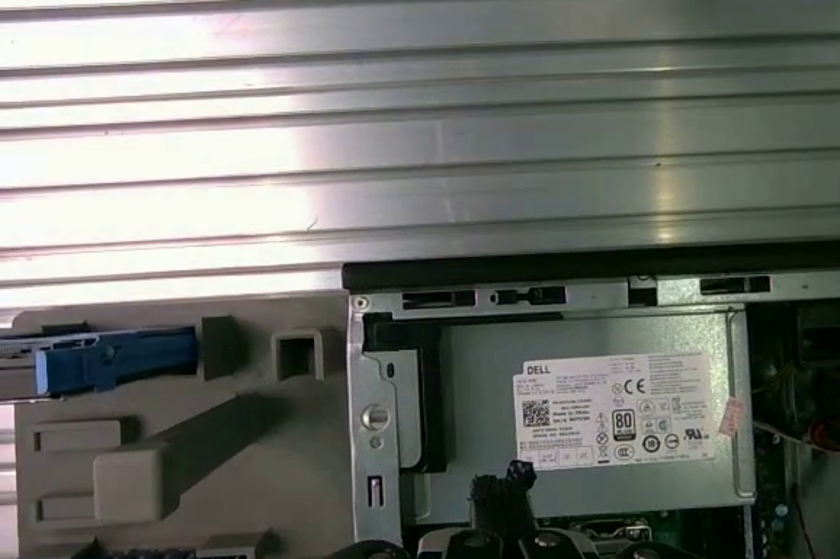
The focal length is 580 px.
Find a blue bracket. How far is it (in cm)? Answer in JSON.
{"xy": [76, 363], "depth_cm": 22.4}
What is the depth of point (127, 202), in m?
0.376
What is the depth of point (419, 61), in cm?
38.2
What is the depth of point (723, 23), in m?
0.387
